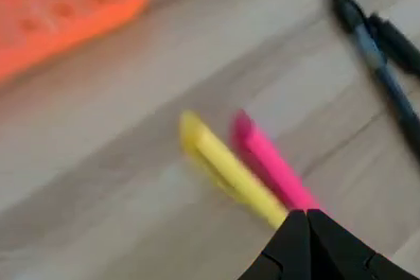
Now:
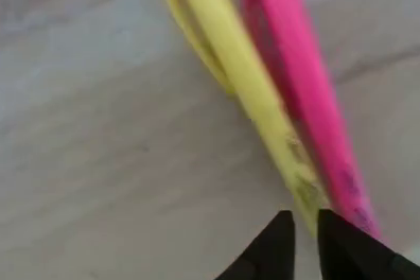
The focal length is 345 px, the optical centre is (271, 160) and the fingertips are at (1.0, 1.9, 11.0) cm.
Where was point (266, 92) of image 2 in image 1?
[264, 195]
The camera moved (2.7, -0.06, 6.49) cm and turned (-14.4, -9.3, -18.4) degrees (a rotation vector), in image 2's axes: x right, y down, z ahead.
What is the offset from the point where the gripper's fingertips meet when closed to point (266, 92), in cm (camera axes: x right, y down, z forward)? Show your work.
Same point in image 1: (264, 195)
Lens distortion: small
With the camera's turn undone = (264, 195) rotated by (14.4, 9.3, 18.4) degrees = (323, 114)
Disparity in x = 323 - 266 = 57 px
Pixels from centre = 323 - 271 = 52 px
Depth = (focal length * move right - pixels from centre * move ahead) / disparity = (345 * 2.7 - 52 * 6.49) / 57 = (931.5 - 337.48) / 57 = 594.02 / 57 = 10.4 cm
Right of the camera = (x - centre x) * depth / focal length = (266 - 271) * 10.4 / 345 = -0.2 cm
Down from the camera = (y - centre y) * depth / focal length = (92 - 160) * 10.4 / 345 = -2.0 cm
Offset = (right, down, depth) - fingertips = (-0.2, -2.0, 10.4) - (1.0, 1.9, 11.0) = (-1.2, -3.9, -0.6) cm
Between the fingers? no
